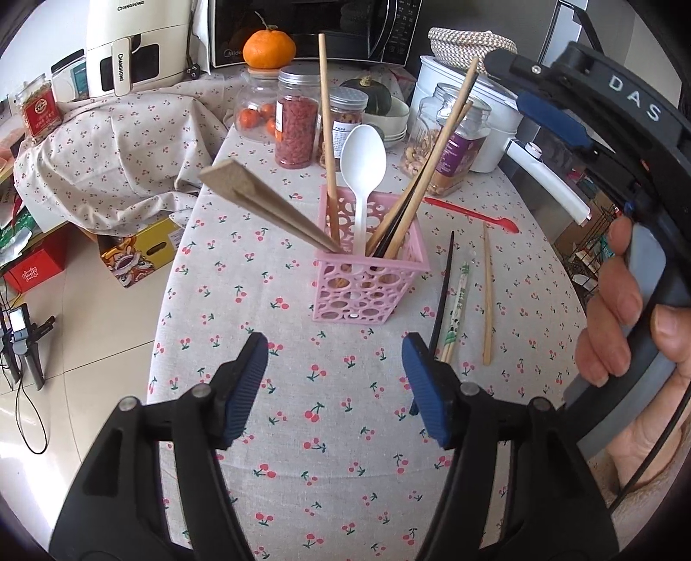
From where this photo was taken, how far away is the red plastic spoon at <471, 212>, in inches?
14.7 in

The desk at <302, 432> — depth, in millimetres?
183 mm

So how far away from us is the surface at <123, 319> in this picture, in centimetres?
49.4 cm

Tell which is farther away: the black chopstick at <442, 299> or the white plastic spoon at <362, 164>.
The black chopstick

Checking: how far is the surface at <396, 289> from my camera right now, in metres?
0.197 m

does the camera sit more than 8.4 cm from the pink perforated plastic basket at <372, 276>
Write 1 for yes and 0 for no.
1

